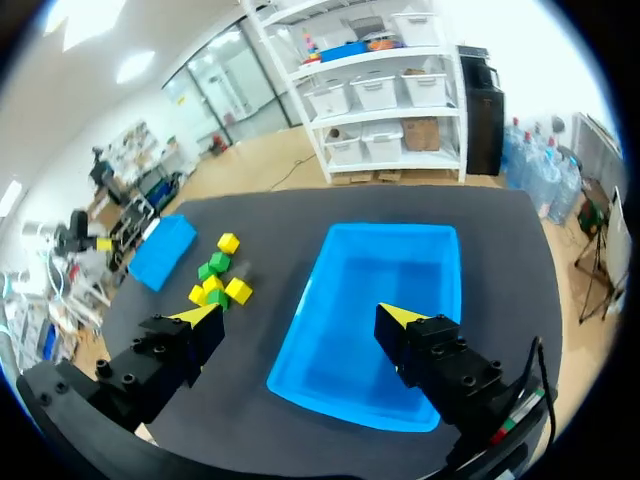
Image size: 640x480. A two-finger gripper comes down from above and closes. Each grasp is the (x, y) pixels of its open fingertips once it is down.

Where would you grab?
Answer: [[233, 304], [251, 283]]

